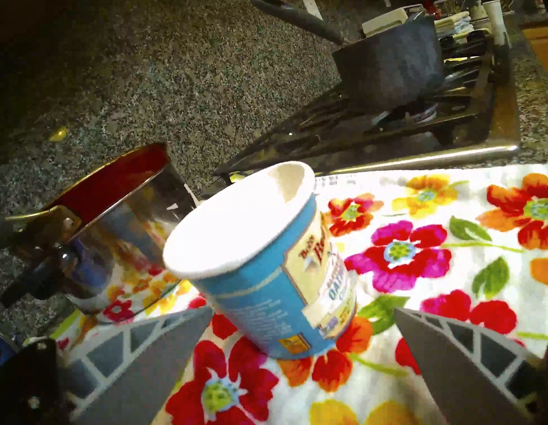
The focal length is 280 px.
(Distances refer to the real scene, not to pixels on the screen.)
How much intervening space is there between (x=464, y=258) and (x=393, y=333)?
61mm

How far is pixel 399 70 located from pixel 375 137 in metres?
0.11

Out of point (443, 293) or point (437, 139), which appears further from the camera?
point (437, 139)

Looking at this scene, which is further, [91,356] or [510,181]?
[510,181]

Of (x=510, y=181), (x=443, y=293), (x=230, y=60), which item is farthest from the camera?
(x=230, y=60)

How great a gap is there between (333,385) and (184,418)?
3.56 inches

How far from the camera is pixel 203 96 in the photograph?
2.082 feet

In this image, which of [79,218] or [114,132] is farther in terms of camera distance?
[114,132]

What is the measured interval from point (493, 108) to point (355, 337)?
0.32 m

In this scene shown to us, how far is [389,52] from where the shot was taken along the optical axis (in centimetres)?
32.1

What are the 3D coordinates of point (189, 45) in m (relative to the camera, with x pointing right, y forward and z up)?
(-0.195, 0.611, 0.378)

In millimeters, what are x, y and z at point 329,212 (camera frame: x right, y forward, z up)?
(53, 259, 1)

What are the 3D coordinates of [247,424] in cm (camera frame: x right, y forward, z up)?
(-1.4, 11.9, -10.3)

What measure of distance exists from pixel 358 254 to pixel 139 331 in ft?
0.49

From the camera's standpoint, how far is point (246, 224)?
16.6 cm

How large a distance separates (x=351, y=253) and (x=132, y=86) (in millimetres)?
548

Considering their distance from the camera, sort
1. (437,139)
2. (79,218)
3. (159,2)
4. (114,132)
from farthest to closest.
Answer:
(159,2) → (114,132) → (437,139) → (79,218)

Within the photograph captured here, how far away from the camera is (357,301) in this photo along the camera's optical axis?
0.509 ft

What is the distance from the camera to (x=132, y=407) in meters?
0.07

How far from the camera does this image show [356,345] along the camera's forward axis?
13.1cm

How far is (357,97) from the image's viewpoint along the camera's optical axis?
0.39 meters

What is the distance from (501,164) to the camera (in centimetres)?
19.9

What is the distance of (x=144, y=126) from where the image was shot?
545 mm
